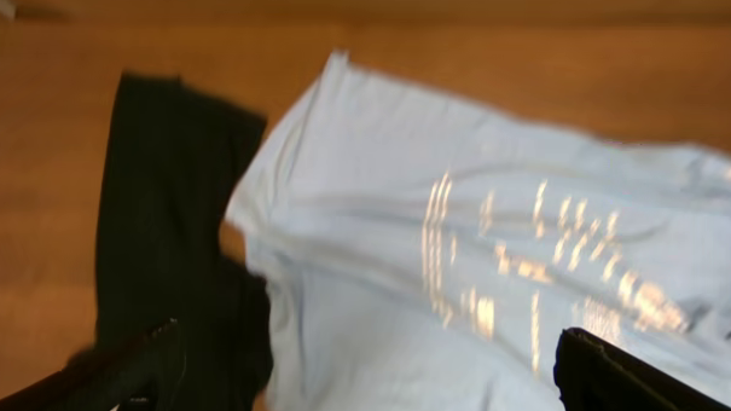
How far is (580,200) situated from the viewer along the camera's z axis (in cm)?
49.0

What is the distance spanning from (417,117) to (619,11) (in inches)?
12.27

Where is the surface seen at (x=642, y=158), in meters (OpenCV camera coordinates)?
(0.358, -0.060, 0.498)

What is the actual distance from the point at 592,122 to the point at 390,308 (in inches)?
14.11

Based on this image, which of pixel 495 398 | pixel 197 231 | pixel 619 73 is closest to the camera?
pixel 495 398

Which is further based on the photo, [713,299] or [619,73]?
[619,73]

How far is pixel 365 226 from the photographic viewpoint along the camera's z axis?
0.491 meters

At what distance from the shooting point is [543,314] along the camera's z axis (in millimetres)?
464

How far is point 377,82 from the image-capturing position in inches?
20.78

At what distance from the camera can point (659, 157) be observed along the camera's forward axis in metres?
0.497

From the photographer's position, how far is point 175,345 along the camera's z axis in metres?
0.094

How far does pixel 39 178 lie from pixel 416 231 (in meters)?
0.495

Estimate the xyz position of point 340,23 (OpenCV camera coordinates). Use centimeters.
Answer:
(-3.6, -25.4, 54.6)

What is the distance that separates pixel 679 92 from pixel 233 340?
0.656 m

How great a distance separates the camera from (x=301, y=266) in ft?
1.587

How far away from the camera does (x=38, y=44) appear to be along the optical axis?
1.814ft

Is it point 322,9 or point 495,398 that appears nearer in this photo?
point 495,398

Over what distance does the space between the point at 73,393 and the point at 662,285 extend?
0.578 metres

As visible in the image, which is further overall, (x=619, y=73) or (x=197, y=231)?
(x=619, y=73)

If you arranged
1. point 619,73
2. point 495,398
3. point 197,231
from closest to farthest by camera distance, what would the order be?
point 495,398 < point 197,231 < point 619,73

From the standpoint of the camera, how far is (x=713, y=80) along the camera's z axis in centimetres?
51.6

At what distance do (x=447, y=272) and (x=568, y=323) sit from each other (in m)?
0.154

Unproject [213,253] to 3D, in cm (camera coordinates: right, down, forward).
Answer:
(-18.5, 5.8, 48.0)
